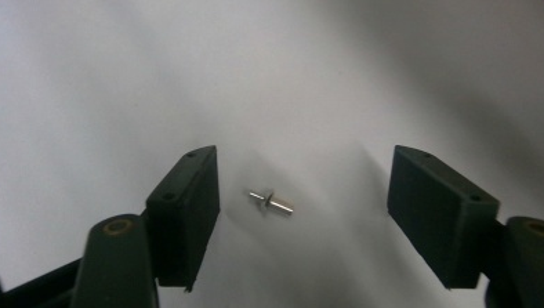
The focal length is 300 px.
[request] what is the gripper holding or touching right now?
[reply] it isn't holding anything, the fingers are open.
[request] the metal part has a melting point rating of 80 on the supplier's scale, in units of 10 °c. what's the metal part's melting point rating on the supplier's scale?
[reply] 80, in units of 10 °c
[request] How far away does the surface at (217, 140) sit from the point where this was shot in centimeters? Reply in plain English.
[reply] The z-distance from the camera to the surface at (217, 140) is 12.2 centimetres.
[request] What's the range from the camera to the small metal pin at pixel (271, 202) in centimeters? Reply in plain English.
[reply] The depth of the small metal pin at pixel (271, 202) is 11.4 centimetres.
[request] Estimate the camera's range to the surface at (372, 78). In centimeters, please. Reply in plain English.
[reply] The depth of the surface at (372, 78) is 12.4 centimetres.
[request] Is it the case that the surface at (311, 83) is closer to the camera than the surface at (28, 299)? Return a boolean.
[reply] false
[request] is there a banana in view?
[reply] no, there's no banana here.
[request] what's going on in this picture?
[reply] a small shiny metal piece lies on a plain pale surface between two dark gripper fingers.
